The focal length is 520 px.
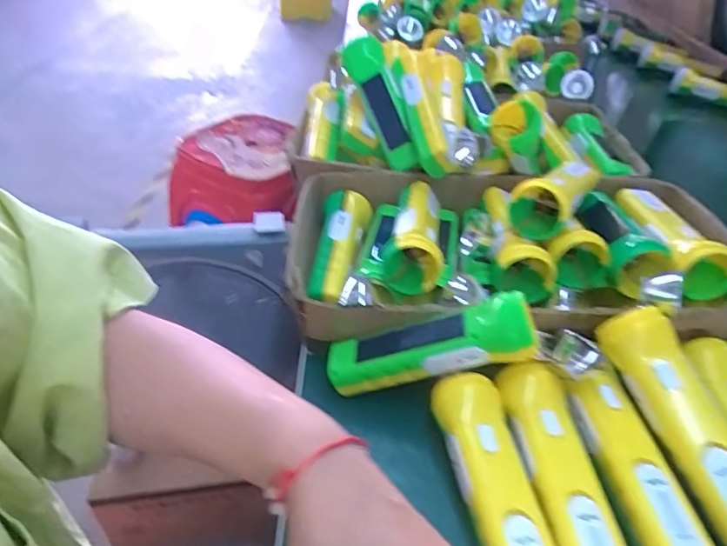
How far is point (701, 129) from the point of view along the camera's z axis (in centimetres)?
110.6

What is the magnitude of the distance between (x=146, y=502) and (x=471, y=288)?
0.735 metres

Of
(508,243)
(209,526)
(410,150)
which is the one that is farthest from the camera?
(209,526)

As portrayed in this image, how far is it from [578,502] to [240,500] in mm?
707

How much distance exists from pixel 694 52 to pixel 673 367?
1.054 meters

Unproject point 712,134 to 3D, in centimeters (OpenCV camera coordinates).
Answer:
(73.5, -29.2, 110.2)

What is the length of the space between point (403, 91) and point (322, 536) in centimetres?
49.6

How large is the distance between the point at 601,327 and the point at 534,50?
58.9cm

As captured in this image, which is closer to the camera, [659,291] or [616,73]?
[659,291]

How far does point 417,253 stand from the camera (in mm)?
476

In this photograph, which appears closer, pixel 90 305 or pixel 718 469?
pixel 90 305

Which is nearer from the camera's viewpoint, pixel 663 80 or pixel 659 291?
pixel 659 291

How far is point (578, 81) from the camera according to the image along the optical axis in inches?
33.59

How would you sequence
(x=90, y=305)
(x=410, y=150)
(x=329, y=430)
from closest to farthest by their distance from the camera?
(x=329, y=430) → (x=90, y=305) → (x=410, y=150)

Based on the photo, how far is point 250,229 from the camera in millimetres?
727

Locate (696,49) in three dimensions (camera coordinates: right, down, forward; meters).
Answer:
(0.725, -0.487, 1.137)

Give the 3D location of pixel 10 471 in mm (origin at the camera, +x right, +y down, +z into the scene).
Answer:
(-167, 94, 248)

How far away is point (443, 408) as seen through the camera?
38.6cm

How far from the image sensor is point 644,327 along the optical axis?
14.98 inches

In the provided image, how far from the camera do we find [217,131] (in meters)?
1.270

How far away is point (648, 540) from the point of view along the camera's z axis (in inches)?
12.89

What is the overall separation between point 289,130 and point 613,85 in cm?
86.7

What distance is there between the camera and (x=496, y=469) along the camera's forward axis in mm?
346
